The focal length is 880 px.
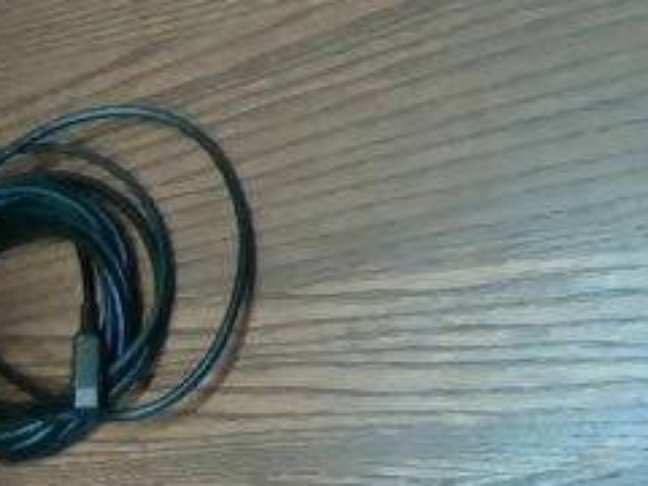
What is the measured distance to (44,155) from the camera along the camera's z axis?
40.2cm

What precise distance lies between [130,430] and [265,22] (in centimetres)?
17.4

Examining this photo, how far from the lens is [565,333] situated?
0.951 feet

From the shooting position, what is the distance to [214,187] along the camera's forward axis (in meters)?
0.362

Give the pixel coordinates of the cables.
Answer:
(74, 282)

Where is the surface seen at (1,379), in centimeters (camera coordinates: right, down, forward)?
(-13.1, 5.6, 37.8)

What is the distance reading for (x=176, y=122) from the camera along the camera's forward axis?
377 millimetres

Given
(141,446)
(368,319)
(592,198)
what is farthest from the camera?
(141,446)

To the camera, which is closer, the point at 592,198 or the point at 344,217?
the point at 592,198

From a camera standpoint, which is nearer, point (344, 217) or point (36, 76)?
point (344, 217)

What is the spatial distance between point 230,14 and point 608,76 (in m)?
0.165

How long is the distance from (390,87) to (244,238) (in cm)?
8.2

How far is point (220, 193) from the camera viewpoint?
360 millimetres

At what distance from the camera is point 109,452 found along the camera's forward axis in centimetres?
34.9

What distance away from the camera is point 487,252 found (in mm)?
309

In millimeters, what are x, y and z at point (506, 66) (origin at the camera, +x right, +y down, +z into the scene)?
(69, -67, 325)

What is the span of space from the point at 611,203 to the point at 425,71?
0.298ft

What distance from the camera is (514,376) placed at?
293mm
